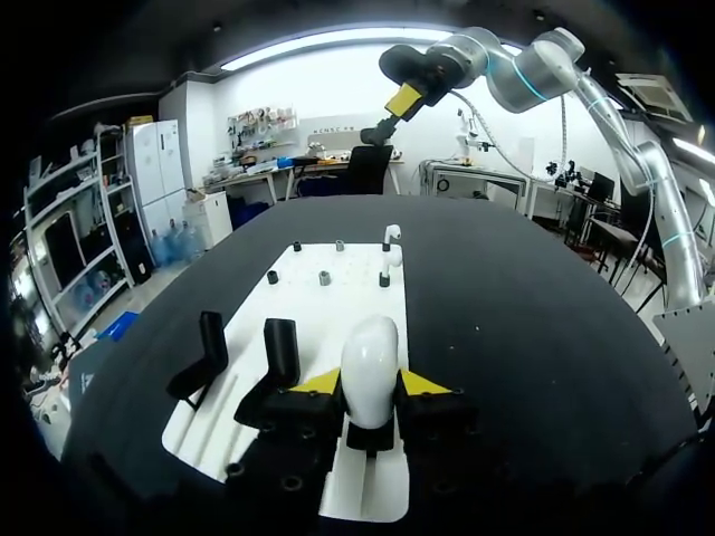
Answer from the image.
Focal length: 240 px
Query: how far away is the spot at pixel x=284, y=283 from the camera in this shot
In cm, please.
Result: about 24.2 cm
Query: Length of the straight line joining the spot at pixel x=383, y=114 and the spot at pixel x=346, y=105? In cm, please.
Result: about 48.6 cm
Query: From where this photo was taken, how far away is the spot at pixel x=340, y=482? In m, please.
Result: about 0.086 m
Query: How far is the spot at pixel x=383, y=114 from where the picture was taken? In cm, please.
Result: about 239.1 cm
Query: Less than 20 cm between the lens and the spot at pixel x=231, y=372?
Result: yes
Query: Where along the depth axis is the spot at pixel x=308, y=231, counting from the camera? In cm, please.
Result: about 39.9 cm
